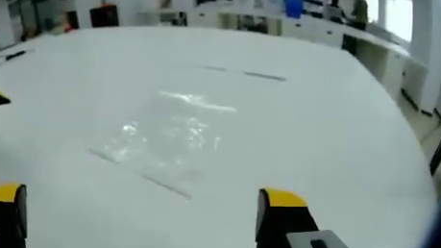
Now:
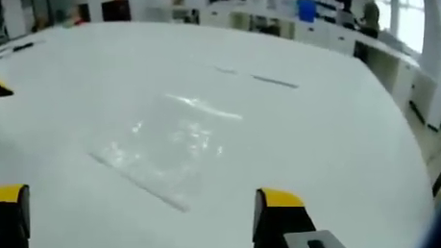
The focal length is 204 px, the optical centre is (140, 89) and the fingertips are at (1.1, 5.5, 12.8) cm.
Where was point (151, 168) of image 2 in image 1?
[152, 160]
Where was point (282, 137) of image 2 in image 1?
[276, 128]
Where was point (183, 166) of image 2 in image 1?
[183, 158]
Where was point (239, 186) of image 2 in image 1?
[238, 176]
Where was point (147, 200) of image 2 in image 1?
[150, 190]
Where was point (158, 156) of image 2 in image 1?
[157, 149]
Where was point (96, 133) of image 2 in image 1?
[94, 132]
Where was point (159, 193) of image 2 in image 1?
[163, 182]
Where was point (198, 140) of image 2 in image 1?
[195, 134]
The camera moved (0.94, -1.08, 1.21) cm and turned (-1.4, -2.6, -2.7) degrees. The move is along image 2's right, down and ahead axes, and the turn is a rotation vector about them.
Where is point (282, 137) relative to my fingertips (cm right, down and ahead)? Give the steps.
In image 1: (276, 128)
Lens distortion: too large to triangulate
Estimated depth ≈ 25.9 cm
Right of the camera ≈ 22.7 cm
Down from the camera ≈ 7.7 cm
From the fingertips = (right, down, depth) − fingertips = (22.7, 7.7, 25.9) − (1.1, 5.5, 12.8) = (21.6, 2.2, 13.1) cm
Between the fingers? no
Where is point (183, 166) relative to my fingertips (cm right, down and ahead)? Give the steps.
In image 1: (183, 158)
Lens distortion: too large to triangulate
Estimated depth ≈ 24.5 cm
Right of the camera ≈ 5.6 cm
Down from the camera ≈ 9.9 cm
From the fingertips = (right, down, depth) − fingertips = (5.6, 9.9, 24.5) − (1.1, 5.5, 12.8) = (4.5, 4.4, 11.7) cm
Between the fingers? no
